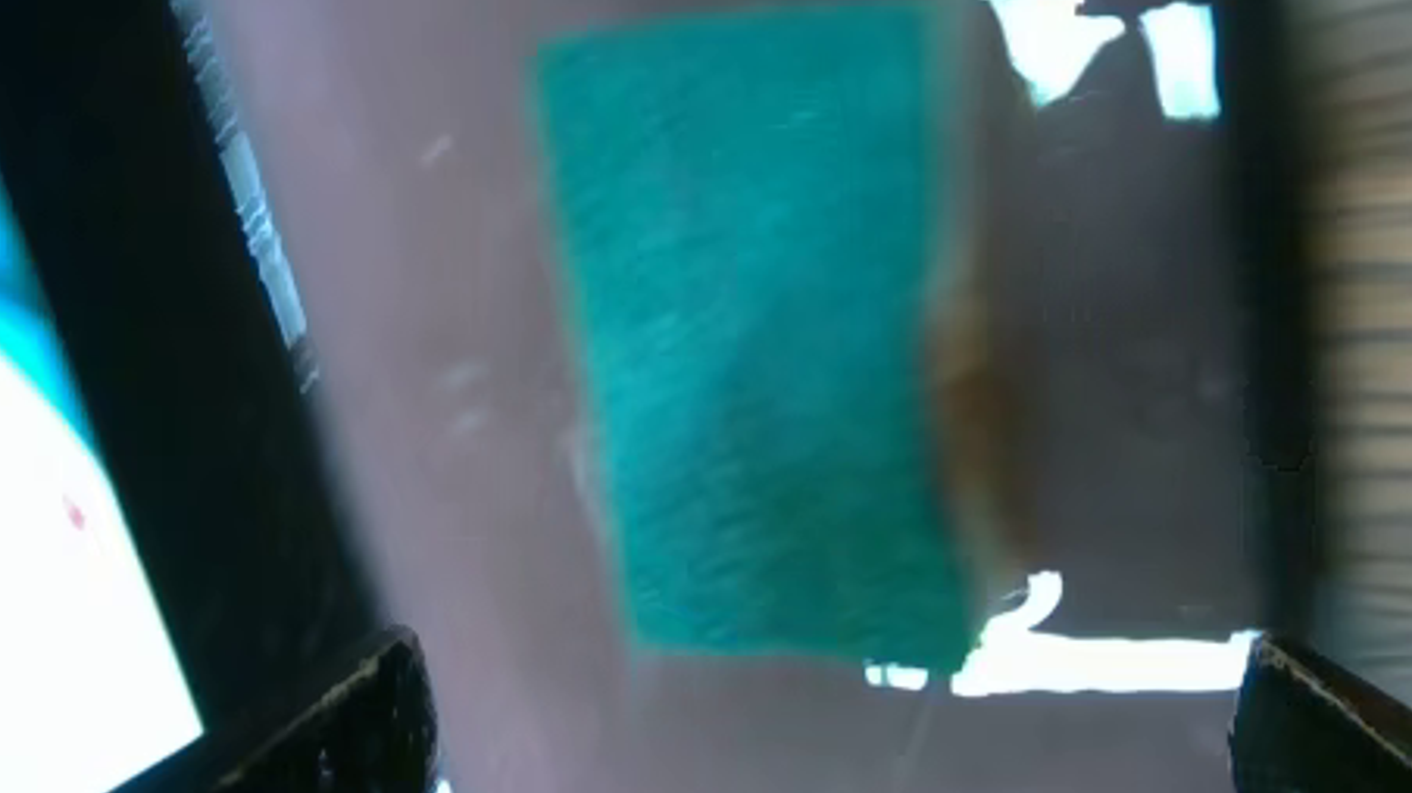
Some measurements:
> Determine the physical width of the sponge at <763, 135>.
0.060 m
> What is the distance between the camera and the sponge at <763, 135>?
Around 0.125 m.
